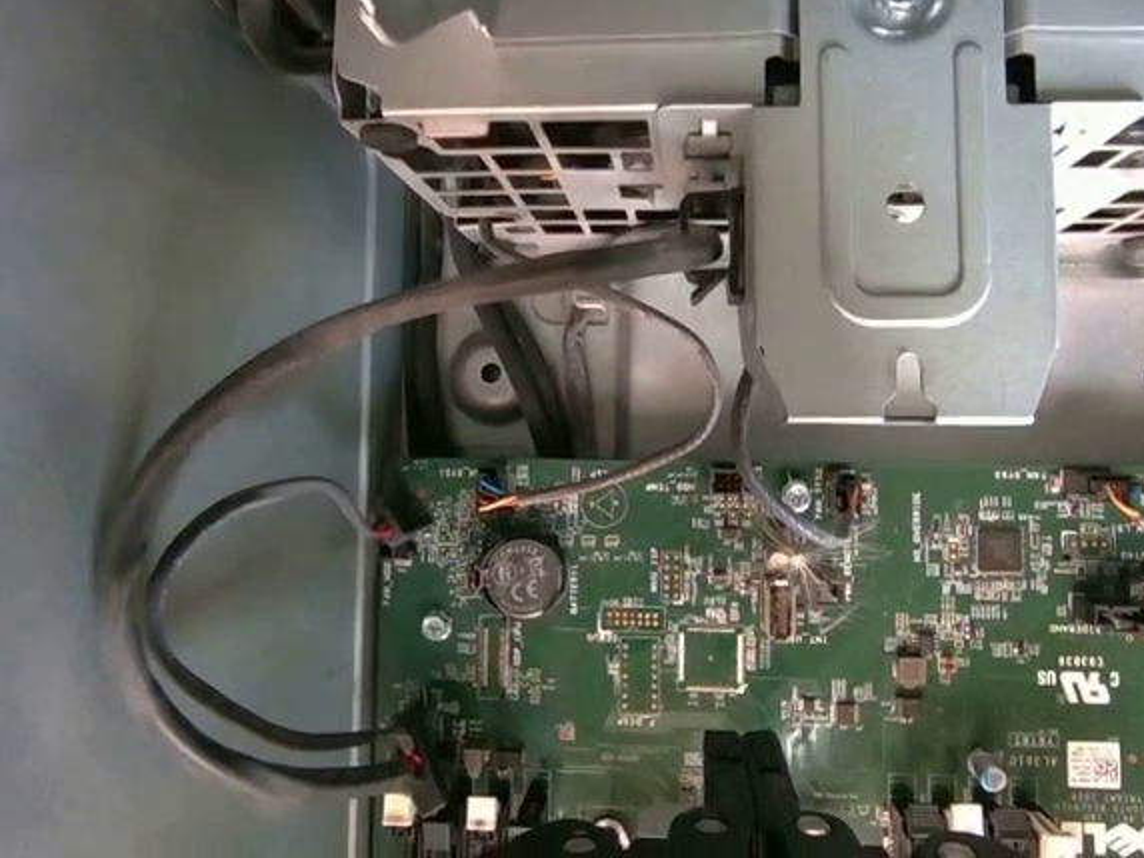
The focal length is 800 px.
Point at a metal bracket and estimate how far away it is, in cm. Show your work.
Position in the image: (905, 259)
Endpoints: (753, 173), (1051, 173)
Apparent span = 1051 - 753 = 298 px
Real span ~ 4.8 cm
Distance = focal length * real span / apparent span = 800 * 4.8 / 298 = 12.9 cm
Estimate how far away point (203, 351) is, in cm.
13.7
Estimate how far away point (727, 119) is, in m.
0.134
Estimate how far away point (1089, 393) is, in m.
0.219
